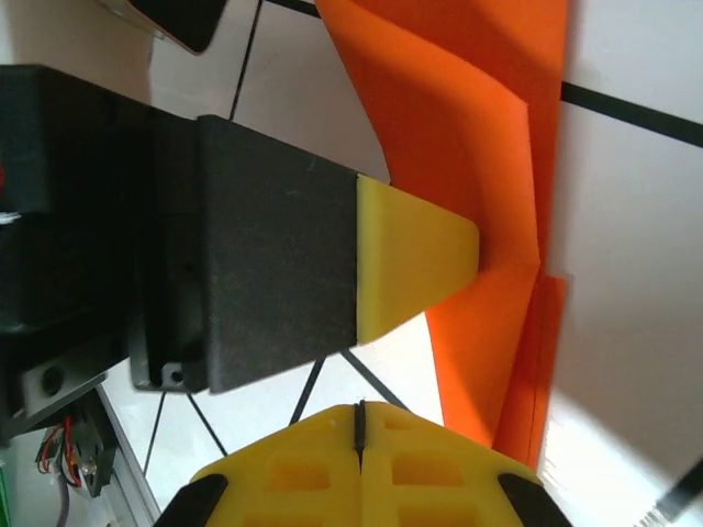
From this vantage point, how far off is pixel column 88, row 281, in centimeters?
8.4 centimeters
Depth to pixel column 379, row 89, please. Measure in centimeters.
13.8 centimeters
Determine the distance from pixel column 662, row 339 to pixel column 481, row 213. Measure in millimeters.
50 millimeters
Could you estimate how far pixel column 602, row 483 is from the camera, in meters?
0.100 meters
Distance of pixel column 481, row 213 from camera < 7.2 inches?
yes
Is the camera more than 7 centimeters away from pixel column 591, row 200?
yes
